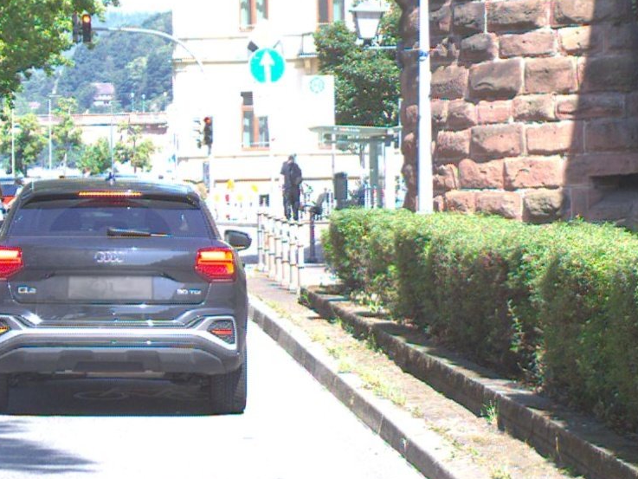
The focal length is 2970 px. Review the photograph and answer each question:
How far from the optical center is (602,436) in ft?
44.2

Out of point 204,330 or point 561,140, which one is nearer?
point 204,330

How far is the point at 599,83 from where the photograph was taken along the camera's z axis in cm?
3890

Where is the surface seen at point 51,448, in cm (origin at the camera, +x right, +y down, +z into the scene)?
(-150, 116, 1659)

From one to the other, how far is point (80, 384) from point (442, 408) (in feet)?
9.27

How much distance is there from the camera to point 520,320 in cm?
1749

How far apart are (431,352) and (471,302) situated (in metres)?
0.73

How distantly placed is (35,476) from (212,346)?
3496 millimetres

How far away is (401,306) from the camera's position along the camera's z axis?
2679cm

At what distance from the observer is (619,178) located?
127 ft

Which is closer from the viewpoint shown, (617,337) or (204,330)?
(617,337)

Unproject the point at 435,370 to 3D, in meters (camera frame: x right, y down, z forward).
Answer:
(0.80, 0.90, 20.60)

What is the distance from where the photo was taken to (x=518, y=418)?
15849 millimetres

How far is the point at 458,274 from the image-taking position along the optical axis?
2082 centimetres

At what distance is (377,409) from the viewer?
63.4 ft

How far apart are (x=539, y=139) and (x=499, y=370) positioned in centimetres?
2136

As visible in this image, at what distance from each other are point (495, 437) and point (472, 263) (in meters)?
4.50

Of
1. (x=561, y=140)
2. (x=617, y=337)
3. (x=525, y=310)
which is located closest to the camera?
(x=617, y=337)

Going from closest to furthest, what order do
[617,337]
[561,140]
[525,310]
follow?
[617,337] → [525,310] → [561,140]

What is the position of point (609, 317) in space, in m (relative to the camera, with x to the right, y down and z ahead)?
(1.36, 0.36, 13.95)

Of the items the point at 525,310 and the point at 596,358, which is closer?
the point at 596,358

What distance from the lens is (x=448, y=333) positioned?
2235 cm

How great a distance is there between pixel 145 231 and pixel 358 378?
3.21m
